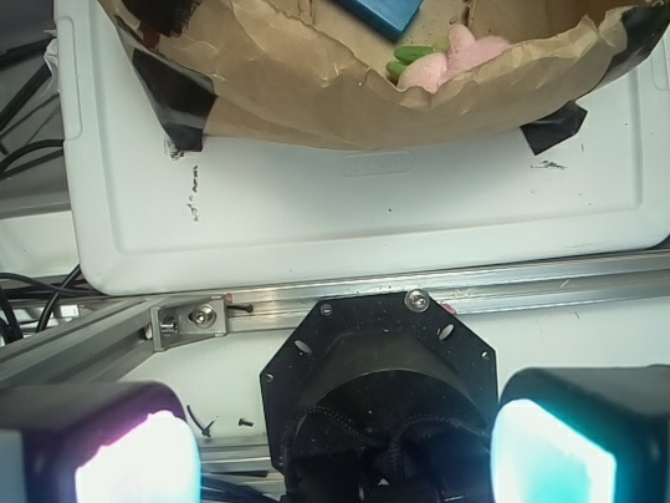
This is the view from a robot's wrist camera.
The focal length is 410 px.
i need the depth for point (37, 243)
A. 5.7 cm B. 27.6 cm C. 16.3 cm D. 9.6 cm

B

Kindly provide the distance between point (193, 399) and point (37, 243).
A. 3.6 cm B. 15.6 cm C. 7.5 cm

B

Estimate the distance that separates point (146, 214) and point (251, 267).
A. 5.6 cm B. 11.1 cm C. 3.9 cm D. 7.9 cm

D

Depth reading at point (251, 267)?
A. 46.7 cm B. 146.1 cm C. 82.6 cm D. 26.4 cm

D

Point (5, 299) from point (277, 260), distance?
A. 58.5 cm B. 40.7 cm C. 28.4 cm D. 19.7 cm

D

